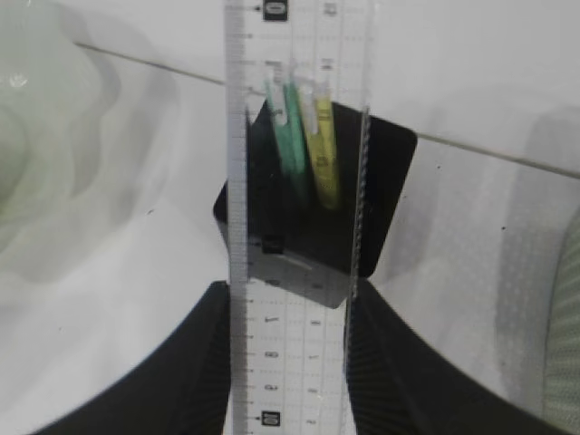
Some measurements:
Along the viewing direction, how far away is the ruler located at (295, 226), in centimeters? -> 10.3 cm.
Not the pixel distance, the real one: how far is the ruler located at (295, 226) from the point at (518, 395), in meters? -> 0.235 m.
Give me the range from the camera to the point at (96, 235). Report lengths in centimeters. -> 29.2 cm.
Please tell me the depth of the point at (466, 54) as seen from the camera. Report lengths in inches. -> 13.6 in.
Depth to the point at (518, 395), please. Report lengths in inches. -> 10.4 in.
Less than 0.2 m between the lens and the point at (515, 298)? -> No.
